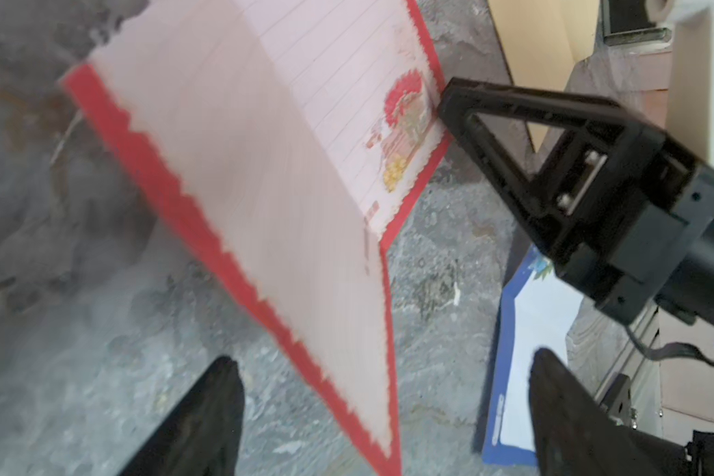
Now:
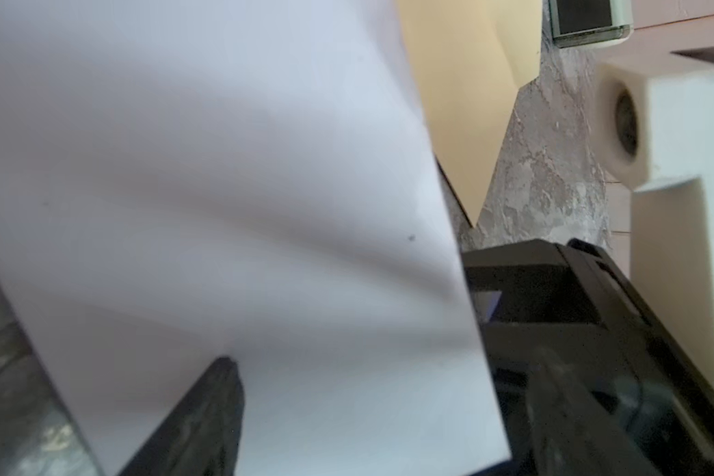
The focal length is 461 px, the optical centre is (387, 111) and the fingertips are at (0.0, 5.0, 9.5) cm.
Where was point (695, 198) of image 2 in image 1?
[705, 23]
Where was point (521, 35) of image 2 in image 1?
[579, 20]
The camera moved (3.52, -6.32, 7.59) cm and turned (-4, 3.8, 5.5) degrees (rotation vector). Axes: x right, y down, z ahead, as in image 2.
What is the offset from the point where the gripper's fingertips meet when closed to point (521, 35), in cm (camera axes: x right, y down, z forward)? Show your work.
Same point in image 1: (579, 20)
Lens distortion: small
With the camera's turn undone = (579, 20) rotated by (4, -3.8, -5.5) degrees = (536, -28)
Shift in y = -28 - 35 = -63 px
Pixels from centre = -28 - 111 = -139 px
Depth = (focal length × move down - pixels from centre × move ahead) / shift = (461 × (-6.32) - (-139) × 7.59) / (-63) = (-2913.52 - (-1055.01)) / (-63) = -1858.51 / (-63) = 29.5 cm
Right of the camera ≈ 8.6 cm
Down from the camera ≈ -4.5 cm
From the fingertips = (right, down, depth) - fingertips = (8.6, -4.5, 29.5) - (0.0, 5.0, 9.5) = (8.6, -9.5, 20.0) cm
Between the fingers? no
